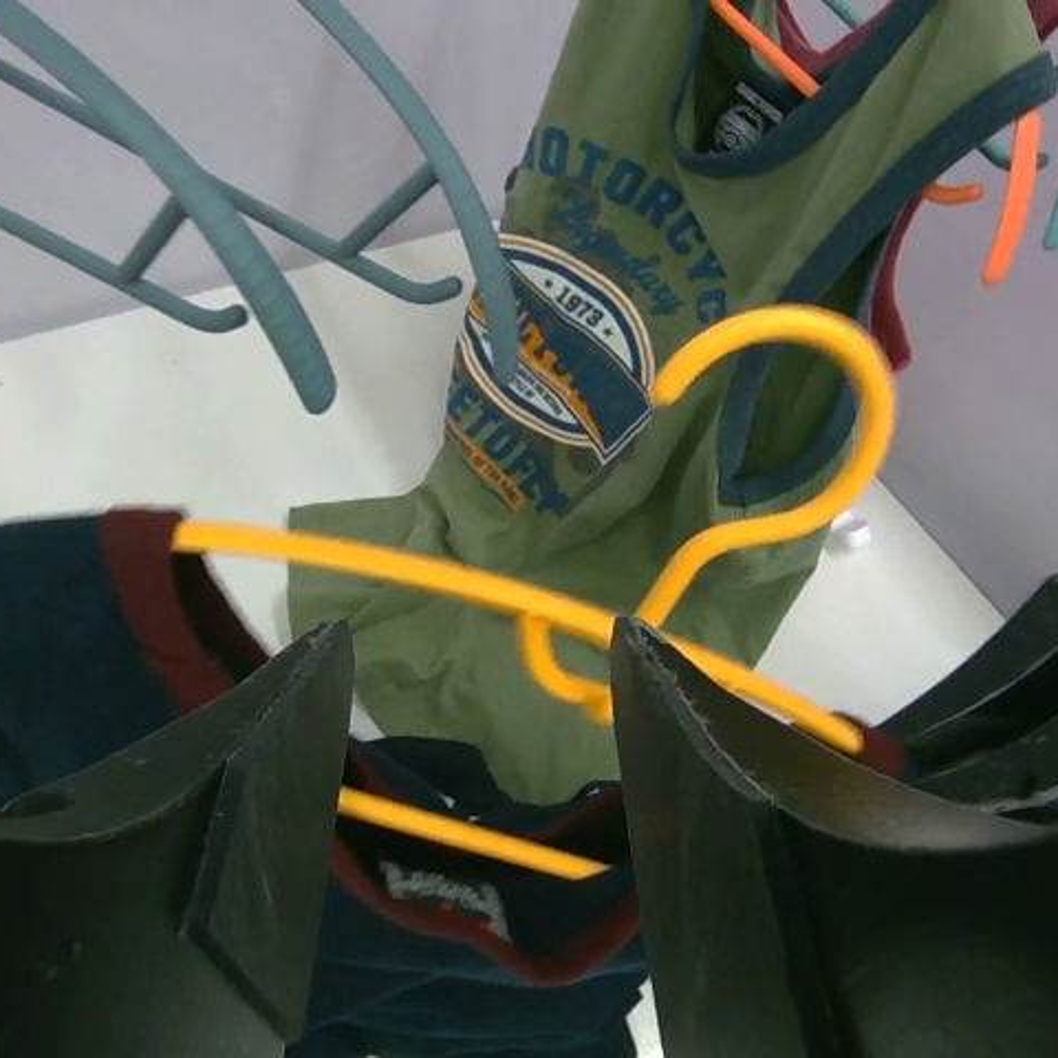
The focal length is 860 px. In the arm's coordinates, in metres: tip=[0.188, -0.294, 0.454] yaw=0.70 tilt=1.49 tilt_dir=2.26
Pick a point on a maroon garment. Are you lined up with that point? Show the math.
Maroon garment: pixel (832, 54)
Going straight down, the gripper lands at: (412, 850)
Error right in the image ≈ 0.163 m
Error up in the image ≈ 0.326 m
Image right, in the arm's axes = (cos(yaw), sin(yaw)) = (cos(0.70), sin(0.70)) = (0.765, 0.644)
Image up, in the arm's axes = (-sin(yaw), cos(yaw)) = (-0.644, 0.765)
Move = error right × image right + error up × image up = 0.163 × (0.765, 0.644) + 0.326 × (-0.644, 0.765) = (-0.085, 0.354) m
New position = tip + move = (0.188, -0.294) + (-0.085, 0.354) = (0.103, 0.060) m
Distance to move = √((-0.085)² + 0.354²) = 0.364 m
Lined up (within 0.02 m)? 0.364 ≥ 0.02, so no
